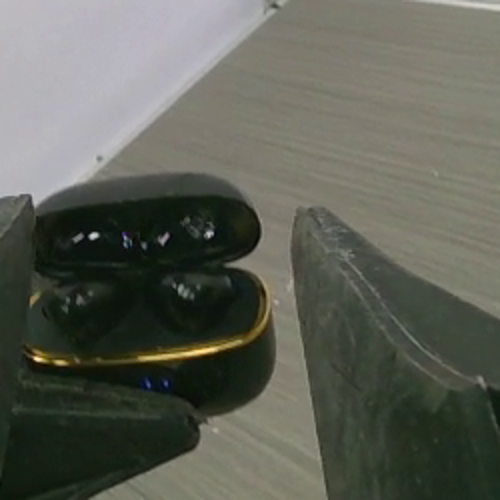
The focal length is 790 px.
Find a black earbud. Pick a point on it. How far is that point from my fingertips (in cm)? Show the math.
Where the fingertips would meet: pixel (158, 229), depth ~ 14.9 cm
Black earbud: pixel (191, 301), depth ~ 15.6 cm
Forward = object depth - fingertip depth = 15.6 - 14.9 = 0.7 cm
Right of the fingertips ~ 0.6 cm
Down from the fingertips ~ 1.5 cm
Total distance = sqrt(forward**2 + right**2 + down**2) = sqrt(0.7**2 + 0.6**2 + 1.5**2) = 1.8 cm
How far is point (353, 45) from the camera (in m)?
0.760
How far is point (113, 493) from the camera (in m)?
0.459
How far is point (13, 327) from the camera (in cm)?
13.5
